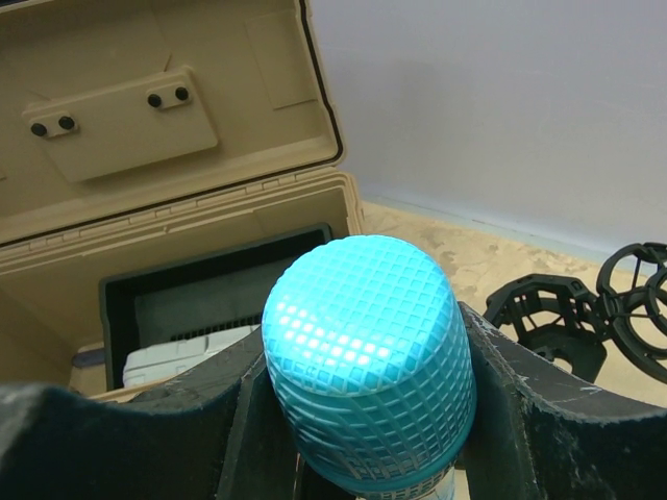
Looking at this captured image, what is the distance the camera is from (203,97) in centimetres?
49.9

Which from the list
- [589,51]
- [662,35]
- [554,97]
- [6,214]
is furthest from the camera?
[6,214]

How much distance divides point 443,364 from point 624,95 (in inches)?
19.23

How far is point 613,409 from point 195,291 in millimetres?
560

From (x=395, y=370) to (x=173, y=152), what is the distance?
0.50 meters

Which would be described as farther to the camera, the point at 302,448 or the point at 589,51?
the point at 589,51

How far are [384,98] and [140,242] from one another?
361 mm

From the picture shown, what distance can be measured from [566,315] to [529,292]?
1.17 inches

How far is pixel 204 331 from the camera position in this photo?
1.825 ft

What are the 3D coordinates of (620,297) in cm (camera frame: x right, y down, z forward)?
(18.3, 3.0, 26.9)

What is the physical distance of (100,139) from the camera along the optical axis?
50.7cm

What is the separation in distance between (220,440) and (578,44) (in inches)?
19.82

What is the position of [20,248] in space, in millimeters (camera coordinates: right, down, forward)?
(-355, -1, 554)

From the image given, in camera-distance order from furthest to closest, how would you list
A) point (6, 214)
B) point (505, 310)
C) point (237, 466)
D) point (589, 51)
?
point (6, 214), point (589, 51), point (505, 310), point (237, 466)

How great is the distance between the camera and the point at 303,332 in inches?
3.11

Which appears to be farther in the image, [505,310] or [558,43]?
[558,43]

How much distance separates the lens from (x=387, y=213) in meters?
0.72

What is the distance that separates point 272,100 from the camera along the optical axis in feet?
1.67

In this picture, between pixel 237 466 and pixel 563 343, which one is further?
pixel 563 343

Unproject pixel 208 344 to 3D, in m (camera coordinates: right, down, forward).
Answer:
(-0.112, 0.086, 0.424)

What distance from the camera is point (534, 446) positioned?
0.207ft

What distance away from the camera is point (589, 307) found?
0.28m

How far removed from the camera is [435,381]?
0.255ft
